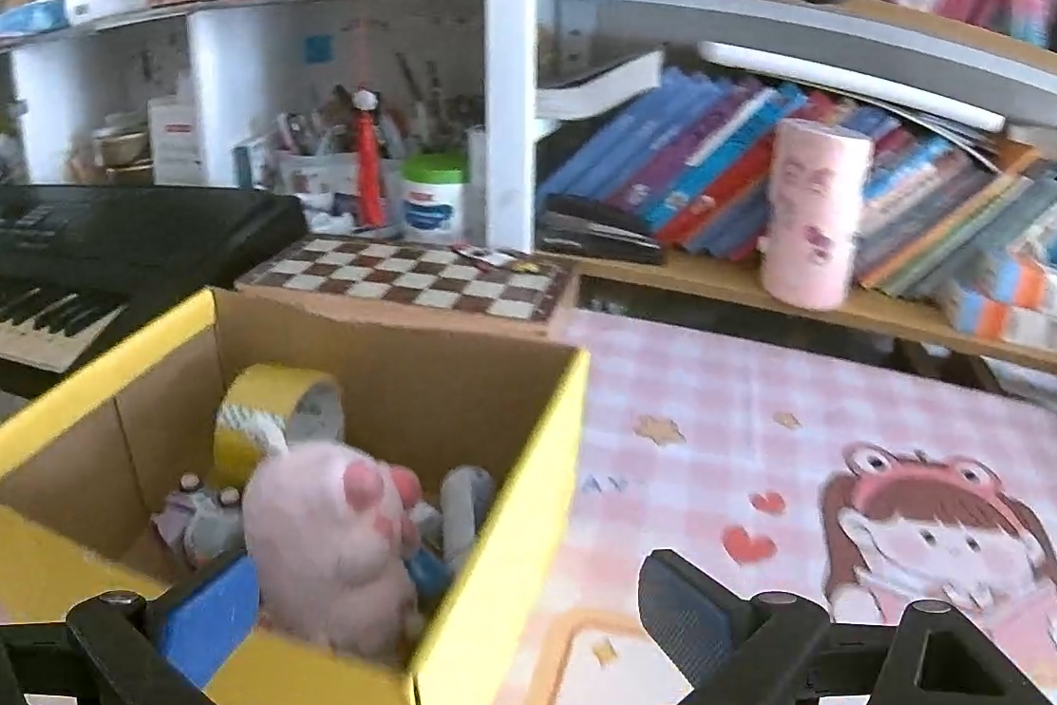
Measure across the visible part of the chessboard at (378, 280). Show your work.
Actual size ≈ 29.1 cm
Opposite edges: (253, 270), (574, 296)
Size in pixels = √((574 − 253)² + (296 − 270)²) = 322 px
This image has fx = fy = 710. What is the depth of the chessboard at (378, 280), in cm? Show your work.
Distance from the camera = focal length × actual size ÷ size in pixels = 710 × 29.1 ÷ 322 = 64.2 cm
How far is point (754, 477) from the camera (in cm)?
43.8
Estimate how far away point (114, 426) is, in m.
0.358
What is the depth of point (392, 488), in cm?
29.9
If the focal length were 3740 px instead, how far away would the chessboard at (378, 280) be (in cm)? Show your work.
Distance from the camera = focal length × actual size ÷ size in pixels = 3740 × 29.1 ÷ 322 = 338.0 cm
